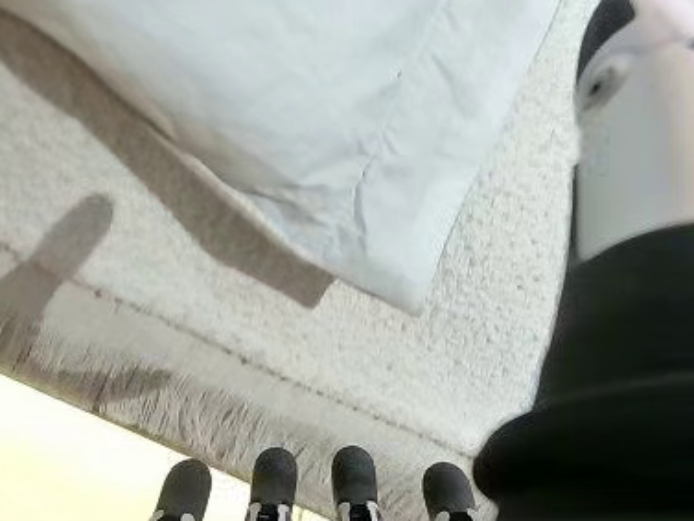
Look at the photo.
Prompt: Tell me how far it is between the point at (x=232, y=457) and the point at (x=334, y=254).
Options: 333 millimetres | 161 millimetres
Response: 161 millimetres

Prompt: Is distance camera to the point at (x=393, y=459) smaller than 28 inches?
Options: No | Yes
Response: Yes

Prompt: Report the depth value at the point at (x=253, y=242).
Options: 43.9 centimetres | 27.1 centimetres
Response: 27.1 centimetres

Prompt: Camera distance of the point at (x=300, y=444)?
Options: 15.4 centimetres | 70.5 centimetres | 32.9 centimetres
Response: 32.9 centimetres

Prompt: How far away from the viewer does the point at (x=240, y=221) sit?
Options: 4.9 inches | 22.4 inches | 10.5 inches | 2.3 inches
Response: 10.5 inches

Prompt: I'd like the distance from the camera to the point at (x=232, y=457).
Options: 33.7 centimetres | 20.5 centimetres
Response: 33.7 centimetres

